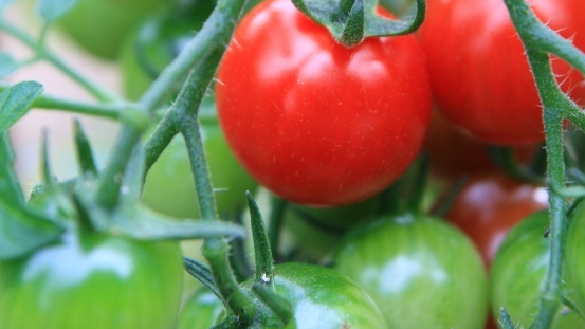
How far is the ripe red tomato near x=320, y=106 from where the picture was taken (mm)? 225
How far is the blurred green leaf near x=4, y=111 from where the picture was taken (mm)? 206
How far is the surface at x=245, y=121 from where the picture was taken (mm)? 228
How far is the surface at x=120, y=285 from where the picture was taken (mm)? 188
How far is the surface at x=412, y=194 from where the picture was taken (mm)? 250
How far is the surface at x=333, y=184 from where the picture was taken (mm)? 230
